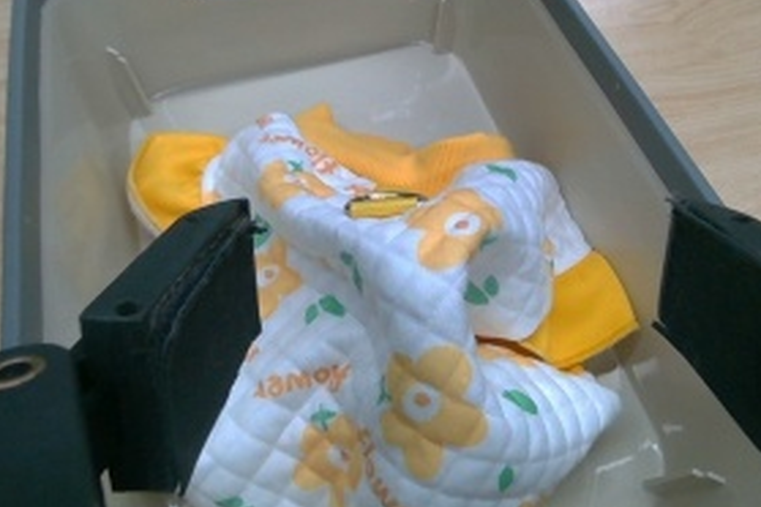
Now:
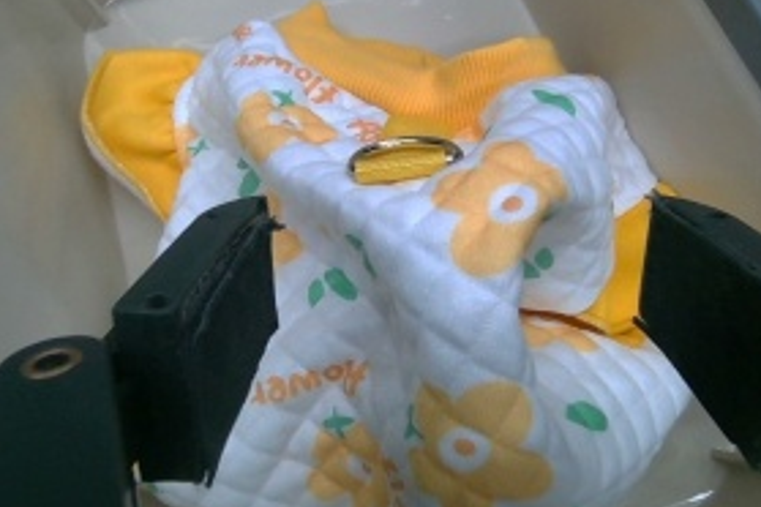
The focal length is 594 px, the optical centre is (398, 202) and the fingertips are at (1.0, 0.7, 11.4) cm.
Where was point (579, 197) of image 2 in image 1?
[514, 231]
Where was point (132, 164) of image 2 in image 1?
[163, 219]
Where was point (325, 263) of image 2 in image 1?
[321, 291]
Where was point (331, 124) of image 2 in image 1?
[331, 186]
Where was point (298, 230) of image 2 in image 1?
[300, 266]
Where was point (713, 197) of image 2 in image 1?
[637, 264]
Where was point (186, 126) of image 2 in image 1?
[212, 191]
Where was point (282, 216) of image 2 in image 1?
[287, 259]
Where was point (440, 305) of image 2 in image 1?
[408, 290]
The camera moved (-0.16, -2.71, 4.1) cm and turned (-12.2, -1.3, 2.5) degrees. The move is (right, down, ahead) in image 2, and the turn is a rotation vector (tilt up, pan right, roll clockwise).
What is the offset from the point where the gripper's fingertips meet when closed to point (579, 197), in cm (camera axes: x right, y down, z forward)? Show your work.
Match in image 1: (514, 231)
Lens distortion: small
Without the rotation = (514, 231) rotated by (12.2, 1.3, -2.5) degrees = (528, 98)
Shift in y = 98 - 197 = -99 px
Pixels from centre = 98 - 202 = -104 px
Depth = (focal length * move down - pixels from centre * move ahead) / shift = (594 * (-2.71) - (-104) * 4.1) / (-99) = (-1609.74 - (-426.4)) / (-99) = -1183.34 / (-99) = 12.0 cm
Right of the camera = (x - centre x) * depth / focal length = (579 - 398) * 12.0 / 594 = 3.7 cm
Down from the camera = (y - centre y) * depth / focal length = (197 - 202) * 12.0 / 594 = -0.1 cm
From the fingertips = (right, down, depth) - fingertips = (3.7, -0.1, 12.0) - (1.0, 0.7, 11.4) = (2.7, -0.8, 0.6) cm
Between the fingers? maybe
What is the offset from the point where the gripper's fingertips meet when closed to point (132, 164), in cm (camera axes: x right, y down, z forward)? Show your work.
Match in image 1: (163, 219)
Lens distortion: small
Without the rotation = (163, 219) rotated by (12.2, 1.3, -2.5) degrees = (173, 102)
Shift in y = 102 - 164 = -62 px
Pixels from centre = 102 - 202 = -100 px
Depth = (focal length * move down - pixels from centre * move ahead) / shift = (594 * (-2.71) - (-100) * 4.1) / (-62) = (-1609.74 - (-410)) / (-62) = -1199.74 / (-62) = 19.4 cm
Right of the camera = (x - centre x) * depth / focal length = (132 - 398) * 19.4 / 594 = -8.7 cm
Down from the camera = (y - centre y) * depth / focal length = (164 - 202) * 19.4 / 594 = -1.2 cm
From the fingertips = (right, down, depth) - fingertips = (-8.7, -1.2, 19.4) - (1.0, 0.7, 11.4) = (-9.7, -1.9, 8.0) cm
Between the fingers? no
